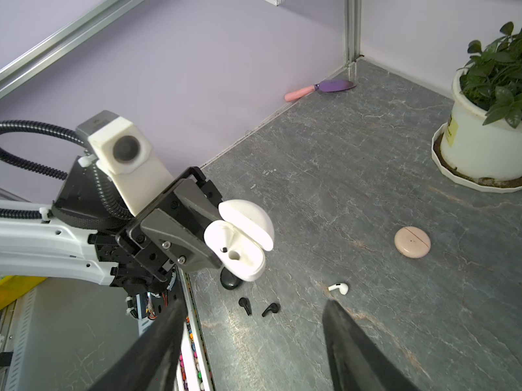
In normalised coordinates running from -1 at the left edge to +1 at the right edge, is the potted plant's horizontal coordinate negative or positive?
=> positive
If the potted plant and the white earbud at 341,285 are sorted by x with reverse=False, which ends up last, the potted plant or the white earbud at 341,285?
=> the potted plant
